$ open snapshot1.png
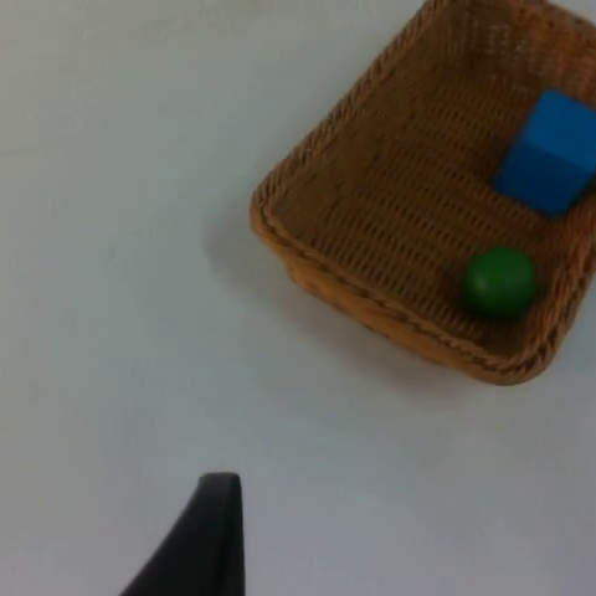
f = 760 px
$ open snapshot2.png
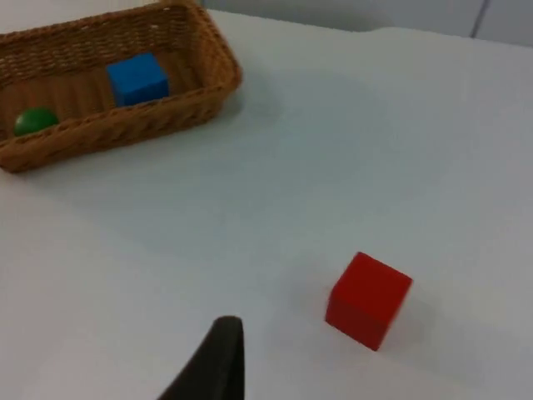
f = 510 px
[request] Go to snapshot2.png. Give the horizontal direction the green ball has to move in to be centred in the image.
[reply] right
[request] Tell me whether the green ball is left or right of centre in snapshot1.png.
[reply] right
